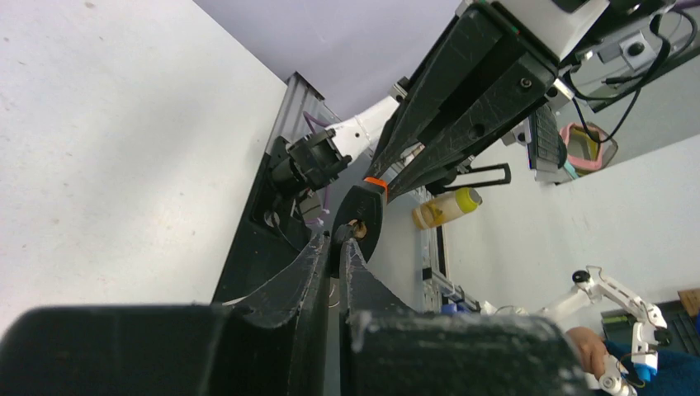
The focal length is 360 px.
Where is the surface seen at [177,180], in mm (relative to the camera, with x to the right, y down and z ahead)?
(-237, -31, 494)

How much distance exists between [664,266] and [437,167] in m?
2.254

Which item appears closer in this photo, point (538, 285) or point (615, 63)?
point (615, 63)

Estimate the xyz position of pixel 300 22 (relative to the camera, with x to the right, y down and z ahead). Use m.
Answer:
(-0.095, -0.363, 0.718)

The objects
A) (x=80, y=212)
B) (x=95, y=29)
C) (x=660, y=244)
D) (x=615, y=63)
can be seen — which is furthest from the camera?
(x=660, y=244)

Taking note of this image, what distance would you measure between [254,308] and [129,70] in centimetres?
55.5

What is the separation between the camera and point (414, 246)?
36.95 inches

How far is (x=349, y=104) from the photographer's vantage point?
85.5cm

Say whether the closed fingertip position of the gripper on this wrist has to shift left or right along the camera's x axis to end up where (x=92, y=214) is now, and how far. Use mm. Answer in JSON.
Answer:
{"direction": "left", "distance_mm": 284}

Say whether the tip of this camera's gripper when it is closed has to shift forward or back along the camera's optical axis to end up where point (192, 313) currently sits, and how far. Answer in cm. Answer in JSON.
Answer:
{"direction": "back", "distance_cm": 11.6}

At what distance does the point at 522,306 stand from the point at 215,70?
220.5cm

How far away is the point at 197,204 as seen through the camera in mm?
506

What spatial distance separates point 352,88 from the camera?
0.824 m

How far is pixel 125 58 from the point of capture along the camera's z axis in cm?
50.3

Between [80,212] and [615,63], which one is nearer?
[80,212]

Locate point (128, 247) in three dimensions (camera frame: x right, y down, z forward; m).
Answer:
(-0.257, 0.053, 0.415)

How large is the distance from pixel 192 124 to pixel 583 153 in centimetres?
266.6

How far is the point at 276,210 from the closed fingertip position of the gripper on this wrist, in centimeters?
47.0

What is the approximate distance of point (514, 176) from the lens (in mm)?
2670

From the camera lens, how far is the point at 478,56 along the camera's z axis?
0.190m

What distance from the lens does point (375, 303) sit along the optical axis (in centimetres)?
8.1

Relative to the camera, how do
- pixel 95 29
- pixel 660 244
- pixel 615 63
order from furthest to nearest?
1. pixel 660 244
2. pixel 615 63
3. pixel 95 29

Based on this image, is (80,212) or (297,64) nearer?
(80,212)

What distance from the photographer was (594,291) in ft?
3.085

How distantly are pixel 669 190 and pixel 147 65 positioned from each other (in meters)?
2.547

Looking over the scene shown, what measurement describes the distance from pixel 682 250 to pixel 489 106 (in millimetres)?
2291

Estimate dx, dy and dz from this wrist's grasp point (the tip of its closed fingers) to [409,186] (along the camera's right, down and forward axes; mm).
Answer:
(43, -26, 70)
